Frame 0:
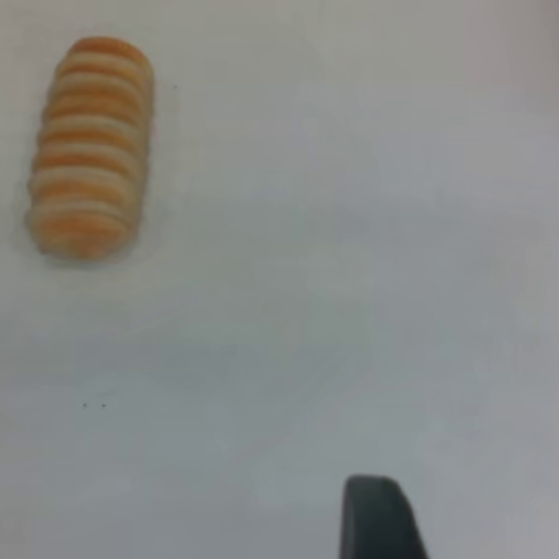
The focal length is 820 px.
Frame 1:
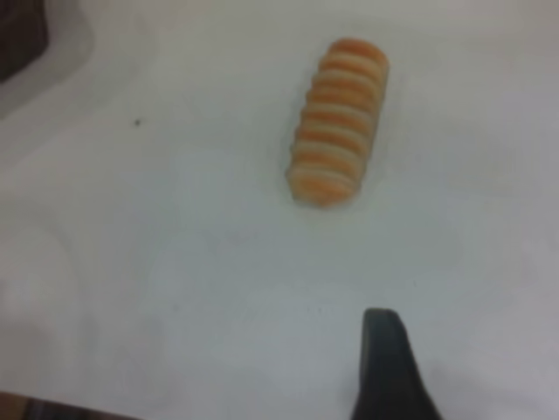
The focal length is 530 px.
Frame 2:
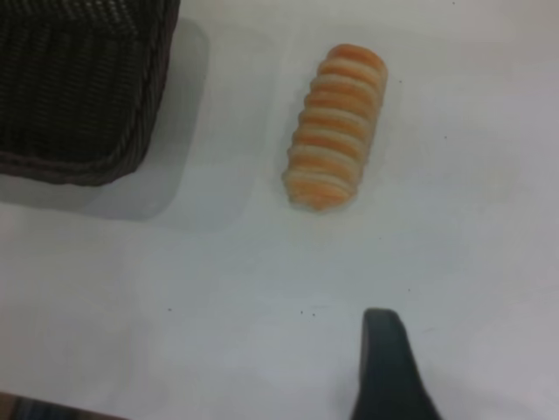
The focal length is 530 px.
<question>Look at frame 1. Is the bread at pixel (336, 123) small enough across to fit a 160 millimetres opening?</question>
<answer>Yes</answer>
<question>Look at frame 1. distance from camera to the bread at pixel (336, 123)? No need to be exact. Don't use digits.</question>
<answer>Four hundred twenty-three millimetres</answer>
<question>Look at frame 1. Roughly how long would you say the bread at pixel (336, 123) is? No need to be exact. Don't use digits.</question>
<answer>One hundred forty-five millimetres</answer>
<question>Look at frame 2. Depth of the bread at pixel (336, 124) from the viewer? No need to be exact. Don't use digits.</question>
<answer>Four hundred twenty-three millimetres</answer>
